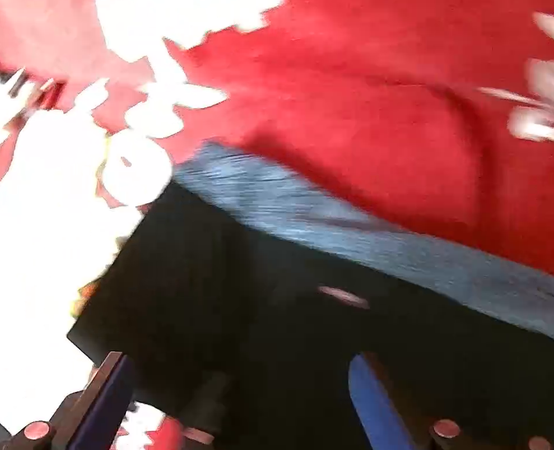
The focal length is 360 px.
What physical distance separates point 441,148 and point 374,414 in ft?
0.618

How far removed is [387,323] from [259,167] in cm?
12.3

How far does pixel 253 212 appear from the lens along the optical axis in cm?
23.0

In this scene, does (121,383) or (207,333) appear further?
(207,333)

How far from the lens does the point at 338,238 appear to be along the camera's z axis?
208 millimetres

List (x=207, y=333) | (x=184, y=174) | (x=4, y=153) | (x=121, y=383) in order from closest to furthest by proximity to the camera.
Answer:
(x=121, y=383) < (x=207, y=333) < (x=184, y=174) < (x=4, y=153)

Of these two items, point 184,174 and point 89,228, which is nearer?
point 184,174

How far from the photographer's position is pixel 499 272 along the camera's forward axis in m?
0.165

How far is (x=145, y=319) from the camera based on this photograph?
0.647 feet

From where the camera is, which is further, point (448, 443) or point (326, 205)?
point (326, 205)

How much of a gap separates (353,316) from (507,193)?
0.420 feet

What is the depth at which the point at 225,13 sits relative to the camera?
238 mm

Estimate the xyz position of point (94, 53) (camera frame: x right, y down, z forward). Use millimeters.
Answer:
(-205, -208, 347)

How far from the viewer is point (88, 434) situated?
2.65 inches

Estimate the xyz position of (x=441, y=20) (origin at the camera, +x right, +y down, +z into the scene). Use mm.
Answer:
(106, -131, 184)

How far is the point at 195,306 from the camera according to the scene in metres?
0.205

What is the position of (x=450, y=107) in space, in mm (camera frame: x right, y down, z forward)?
(119, -83, 217)

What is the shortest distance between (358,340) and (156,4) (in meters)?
0.292

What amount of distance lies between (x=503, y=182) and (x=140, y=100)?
1.156ft

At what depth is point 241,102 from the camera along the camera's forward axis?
0.294 m

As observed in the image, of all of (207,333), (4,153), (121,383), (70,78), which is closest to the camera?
(121,383)

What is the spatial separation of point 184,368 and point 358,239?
0.406ft

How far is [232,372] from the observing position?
0.189 metres
